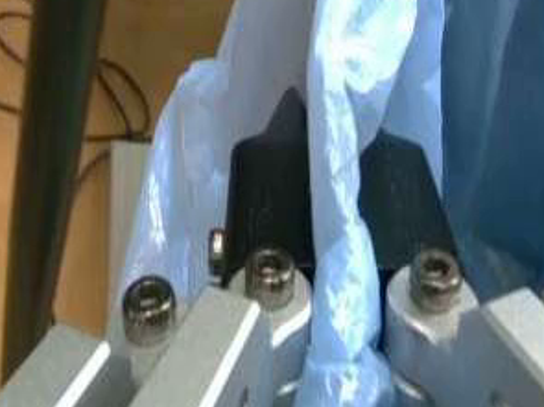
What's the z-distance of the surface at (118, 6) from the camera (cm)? Approx. 117.9 cm.
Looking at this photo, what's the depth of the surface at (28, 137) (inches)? Approx. 16.2 in.
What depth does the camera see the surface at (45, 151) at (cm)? Approx. 41.6 cm.
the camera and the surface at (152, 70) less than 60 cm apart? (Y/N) N.
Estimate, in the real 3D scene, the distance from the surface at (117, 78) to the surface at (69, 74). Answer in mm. Approx. 730 mm.
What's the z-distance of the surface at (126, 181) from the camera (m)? Approx. 0.934 m.
